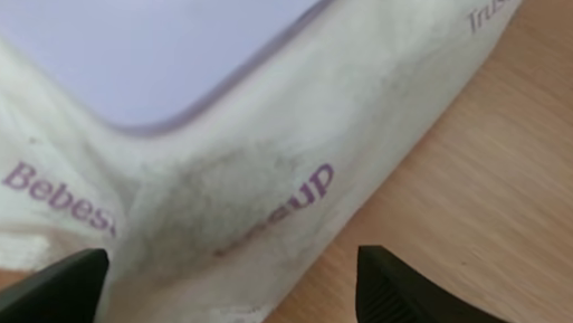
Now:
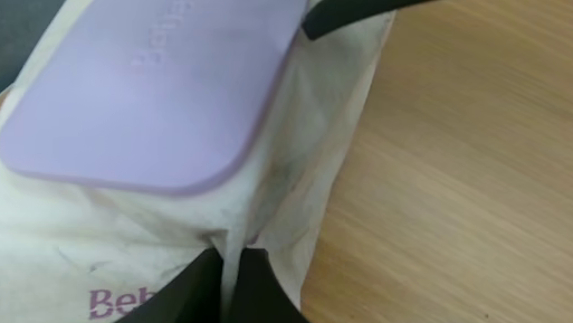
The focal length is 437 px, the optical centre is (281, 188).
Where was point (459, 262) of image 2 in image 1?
out of view
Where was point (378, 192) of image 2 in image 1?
[505, 132]
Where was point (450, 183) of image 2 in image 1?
out of view
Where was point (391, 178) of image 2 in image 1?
[522, 118]
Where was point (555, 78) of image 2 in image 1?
out of view
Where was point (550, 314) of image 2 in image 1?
out of view
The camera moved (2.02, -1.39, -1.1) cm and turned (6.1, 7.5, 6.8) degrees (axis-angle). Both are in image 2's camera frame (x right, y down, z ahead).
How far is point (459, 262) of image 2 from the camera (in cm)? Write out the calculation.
Same point in image 1: out of view, so can't triangulate
Depth ≈ 17.8 cm
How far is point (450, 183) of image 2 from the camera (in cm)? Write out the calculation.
Same point in image 1: out of view, so can't triangulate
Depth ≈ 19.4 cm
